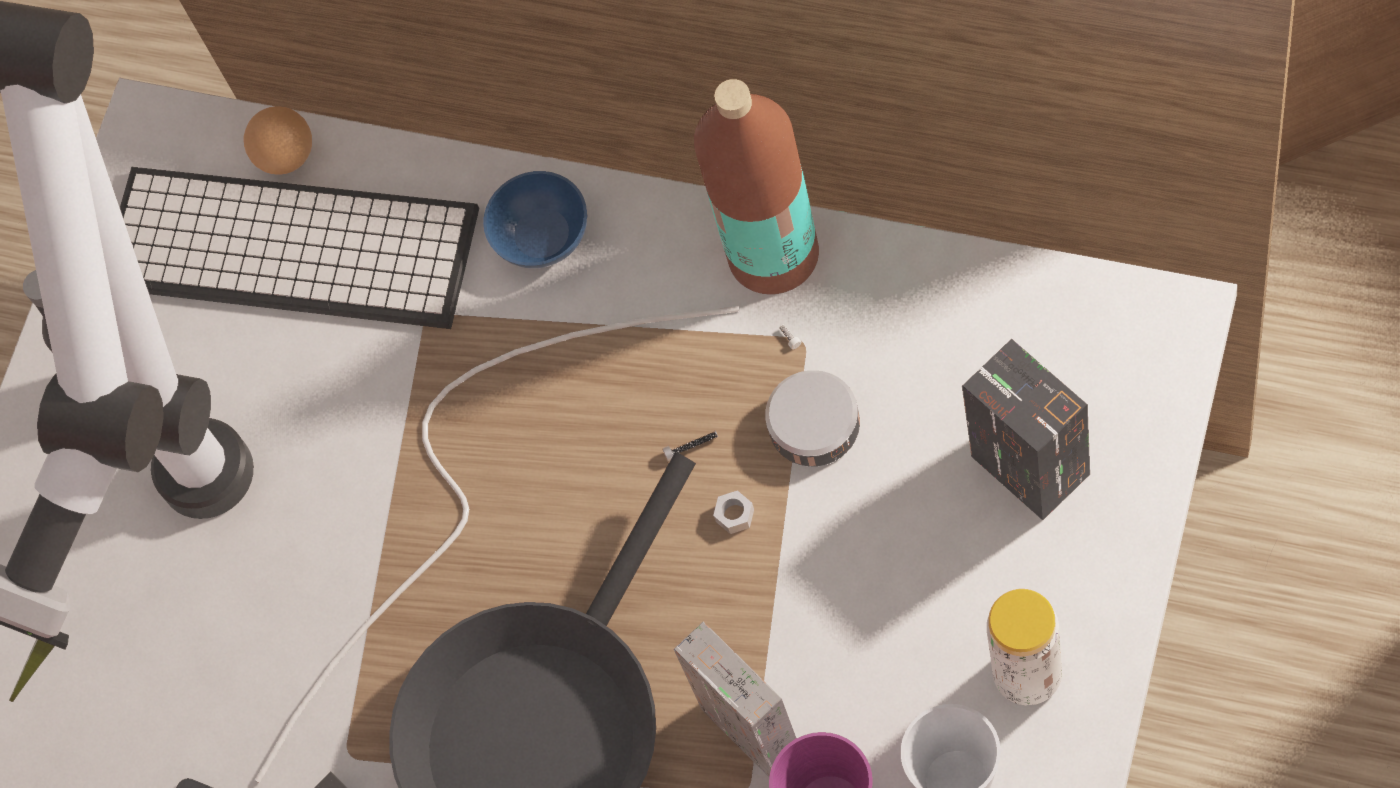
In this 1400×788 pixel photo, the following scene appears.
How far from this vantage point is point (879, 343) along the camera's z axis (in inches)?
107.19

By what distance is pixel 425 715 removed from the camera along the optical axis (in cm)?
262.4

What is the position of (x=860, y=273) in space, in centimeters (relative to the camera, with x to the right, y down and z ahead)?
(15.2, -11.4, 275.4)

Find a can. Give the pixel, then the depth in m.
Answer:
[812, 418], 2.664 m

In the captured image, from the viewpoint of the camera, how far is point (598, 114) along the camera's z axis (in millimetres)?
3061

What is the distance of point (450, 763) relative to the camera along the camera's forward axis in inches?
102.93

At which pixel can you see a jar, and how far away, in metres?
[1024, 646], 2.431 metres

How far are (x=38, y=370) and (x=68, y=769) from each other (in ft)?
1.336

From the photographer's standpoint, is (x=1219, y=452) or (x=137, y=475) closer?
(x=137, y=475)

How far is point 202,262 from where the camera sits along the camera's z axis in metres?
2.835

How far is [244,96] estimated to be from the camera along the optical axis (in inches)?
128.54

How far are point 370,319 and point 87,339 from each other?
1.782 feet

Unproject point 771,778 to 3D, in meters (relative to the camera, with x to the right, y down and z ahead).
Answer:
(0.061, 0.327, 2.484)

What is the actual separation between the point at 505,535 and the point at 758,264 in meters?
0.343

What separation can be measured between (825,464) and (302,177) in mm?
613

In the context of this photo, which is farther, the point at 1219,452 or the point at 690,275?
the point at 1219,452

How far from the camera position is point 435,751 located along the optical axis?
2.621 meters

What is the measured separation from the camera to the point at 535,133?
3.147 meters
